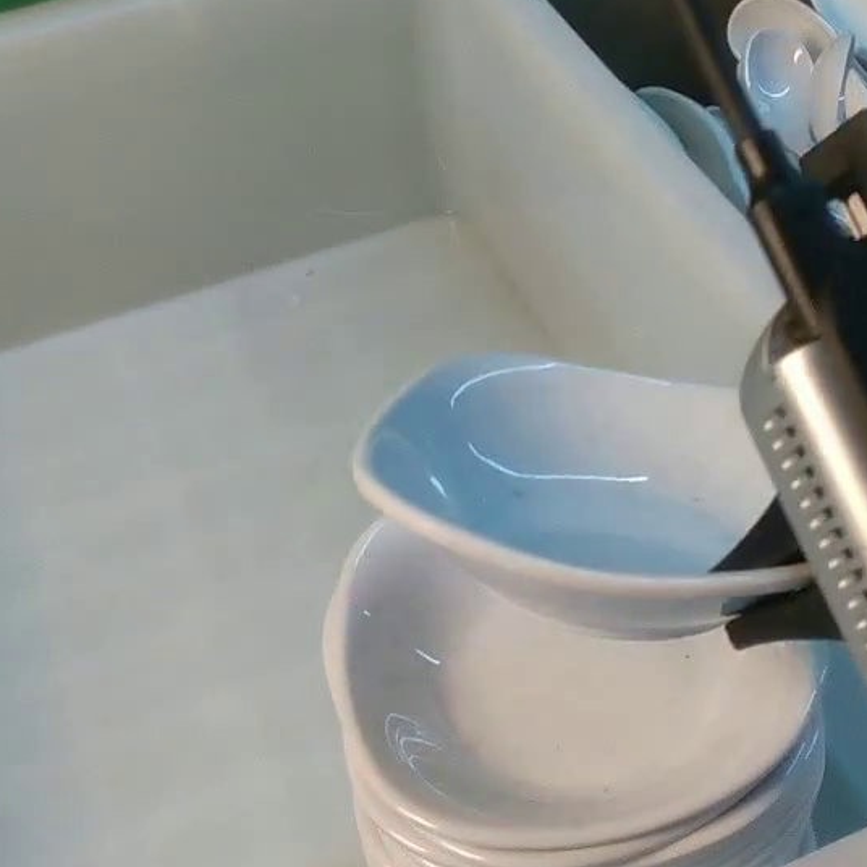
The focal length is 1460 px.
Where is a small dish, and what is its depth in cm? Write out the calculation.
Location: (547, 740)
Endpoints: (323, 651), (757, 781)
Apparent size = √((757 - 323)² + (781 - 651)²) = 453 px
Physical size ≈ 11.9 cm
Depth = focal length × physical size / apparent size = 1460 × 11.9 / 453 = 38.4 cm
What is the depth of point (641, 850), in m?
0.361
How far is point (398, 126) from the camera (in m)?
0.731
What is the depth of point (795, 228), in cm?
22.3
